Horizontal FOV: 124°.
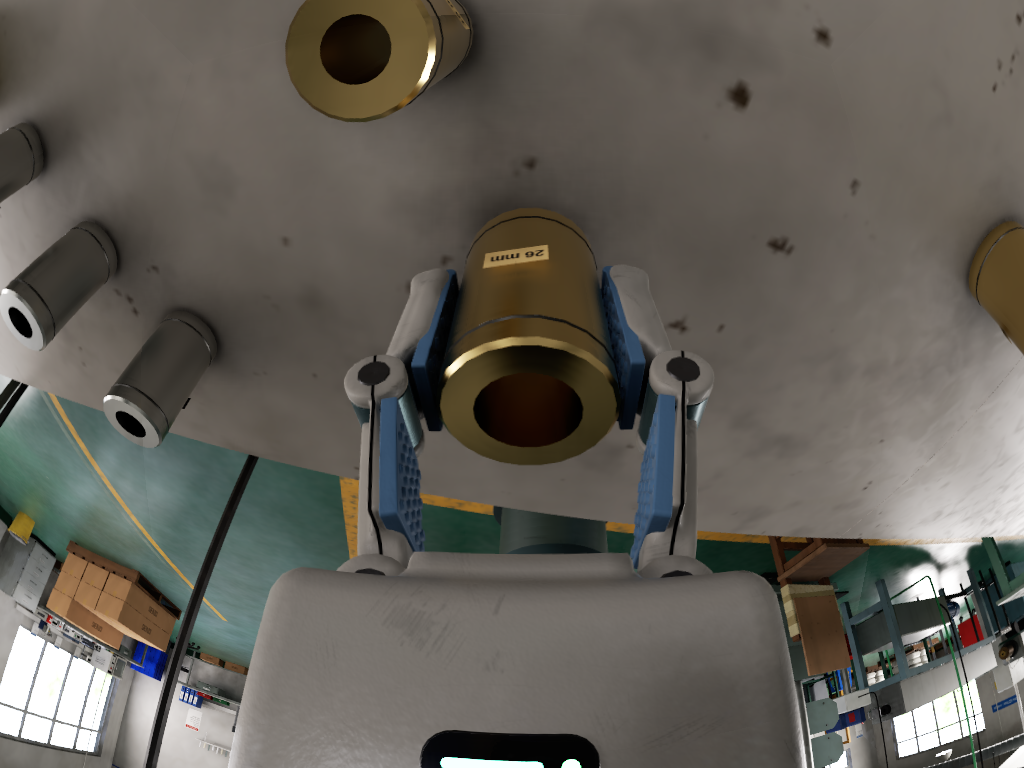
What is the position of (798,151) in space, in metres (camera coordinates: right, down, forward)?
(0.110, -0.089, 0.143)

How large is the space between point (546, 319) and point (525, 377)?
39mm

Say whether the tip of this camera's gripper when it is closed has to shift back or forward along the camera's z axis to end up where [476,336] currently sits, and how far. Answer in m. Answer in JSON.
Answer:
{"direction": "back", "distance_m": 0.033}

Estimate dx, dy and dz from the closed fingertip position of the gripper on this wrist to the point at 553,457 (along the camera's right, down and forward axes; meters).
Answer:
(0.006, 0.036, -0.013)

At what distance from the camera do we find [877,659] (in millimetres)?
6195

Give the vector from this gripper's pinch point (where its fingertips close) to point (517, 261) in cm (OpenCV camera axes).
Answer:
(-0.4, -1.5, -1.7)

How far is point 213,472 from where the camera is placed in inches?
71.25

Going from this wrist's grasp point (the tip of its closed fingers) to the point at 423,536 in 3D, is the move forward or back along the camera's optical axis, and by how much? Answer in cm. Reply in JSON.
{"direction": "back", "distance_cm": 3.8}

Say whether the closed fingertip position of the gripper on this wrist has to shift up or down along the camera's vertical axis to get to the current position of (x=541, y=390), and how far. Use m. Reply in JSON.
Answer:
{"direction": "down", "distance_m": 0.019}

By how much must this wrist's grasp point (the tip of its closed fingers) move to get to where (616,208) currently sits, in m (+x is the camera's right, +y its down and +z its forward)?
(0.035, -0.050, 0.034)

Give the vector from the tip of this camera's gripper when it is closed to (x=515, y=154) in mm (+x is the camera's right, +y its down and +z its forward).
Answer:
(-4, -66, 21)

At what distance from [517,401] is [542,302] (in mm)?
35

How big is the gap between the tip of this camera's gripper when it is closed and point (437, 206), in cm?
7.1

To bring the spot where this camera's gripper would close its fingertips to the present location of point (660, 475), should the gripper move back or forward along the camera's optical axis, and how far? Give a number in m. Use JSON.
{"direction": "back", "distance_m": 0.054}

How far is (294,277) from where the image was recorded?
19.5cm

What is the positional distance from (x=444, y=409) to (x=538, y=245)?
2.04 inches

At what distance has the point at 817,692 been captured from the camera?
231.40 inches

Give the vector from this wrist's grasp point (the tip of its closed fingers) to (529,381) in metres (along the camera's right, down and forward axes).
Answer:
(0.000, 0.016, 0.002)

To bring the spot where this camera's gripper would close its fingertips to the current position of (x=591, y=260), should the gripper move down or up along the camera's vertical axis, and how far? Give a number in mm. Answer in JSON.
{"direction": "up", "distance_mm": 21}

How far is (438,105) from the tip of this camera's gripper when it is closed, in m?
0.09
